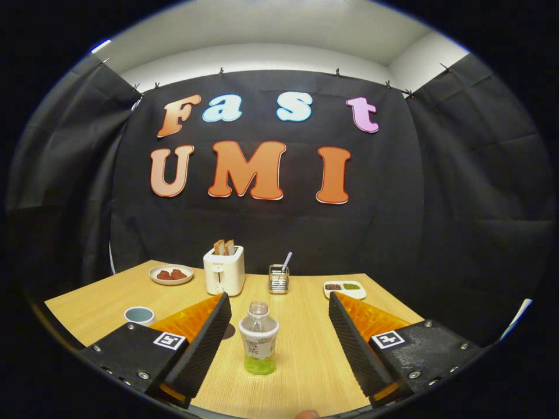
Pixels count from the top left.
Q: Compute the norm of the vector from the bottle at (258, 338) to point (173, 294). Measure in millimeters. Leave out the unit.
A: 501
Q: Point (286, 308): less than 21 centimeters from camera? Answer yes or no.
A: no
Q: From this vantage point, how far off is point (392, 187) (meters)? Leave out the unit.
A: 0.84
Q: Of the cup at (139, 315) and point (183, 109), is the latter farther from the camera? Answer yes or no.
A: yes
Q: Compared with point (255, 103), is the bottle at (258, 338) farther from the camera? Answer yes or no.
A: no
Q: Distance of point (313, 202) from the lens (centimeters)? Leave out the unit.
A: 85
